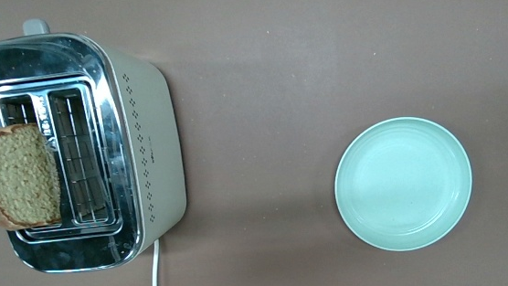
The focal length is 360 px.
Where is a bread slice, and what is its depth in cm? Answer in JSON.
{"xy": [22, 174], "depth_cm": 35.7}
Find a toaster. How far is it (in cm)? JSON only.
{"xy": [98, 101], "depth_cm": 35.3}
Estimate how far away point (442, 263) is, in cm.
56.0
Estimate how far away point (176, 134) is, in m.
0.516
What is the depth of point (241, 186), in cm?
54.9
